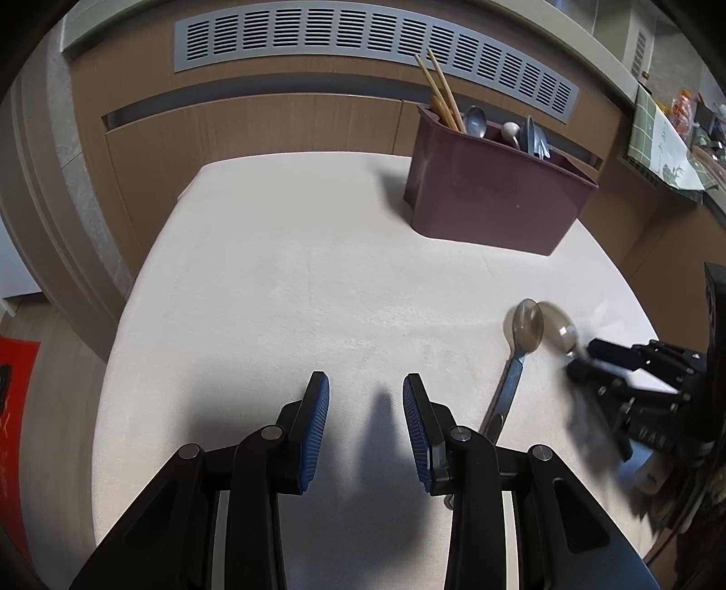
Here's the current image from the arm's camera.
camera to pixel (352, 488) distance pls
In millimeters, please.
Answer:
The distance between the camera and pixel (352, 488) comes out to 117 millimeters.
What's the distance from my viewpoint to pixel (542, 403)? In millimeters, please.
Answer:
Pixel (542, 403) lies at roughly 157 millimeters from the camera.
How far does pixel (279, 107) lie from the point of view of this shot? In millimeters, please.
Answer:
Seen from the camera, pixel (279, 107) lies at a depth of 279 millimeters.
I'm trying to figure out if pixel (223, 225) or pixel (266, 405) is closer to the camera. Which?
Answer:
In the comparison between pixel (223, 225) and pixel (266, 405), the closer to the camera is pixel (266, 405).
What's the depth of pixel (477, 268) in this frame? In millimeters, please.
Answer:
The depth of pixel (477, 268) is 231 millimeters.
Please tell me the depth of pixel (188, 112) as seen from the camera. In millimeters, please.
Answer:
From the lens, pixel (188, 112) is about 247 millimeters away.
